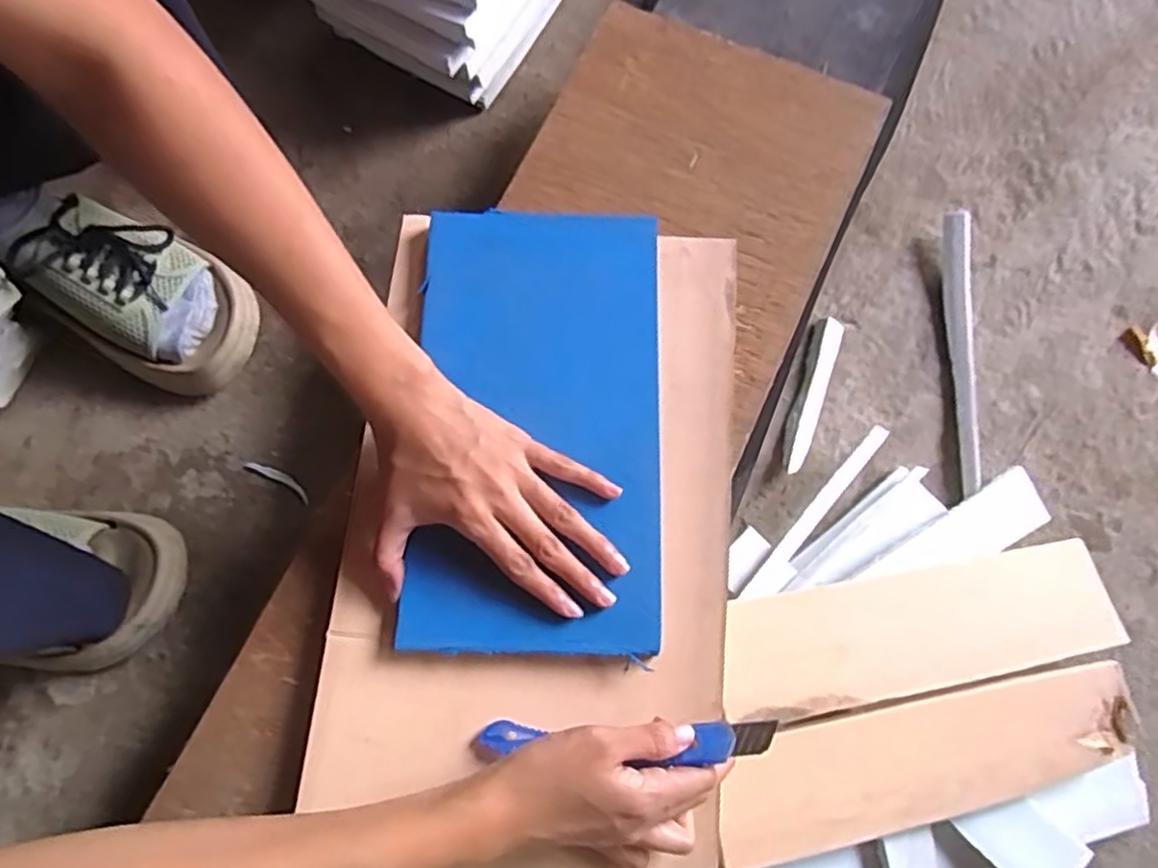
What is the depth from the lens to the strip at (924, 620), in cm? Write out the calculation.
Opposite edges: (723, 671), (1109, 597)
Actual size across the line of sight: about 24.7 cm
Apparent size = sqrt((1109 - 723)^2 + (671 - 597)^2) = 393 px
Focal length: about 720 px
Distance from the camera = focal length * actual size / apparent size = 720 * 24.7 / 393 = 45.3 cm
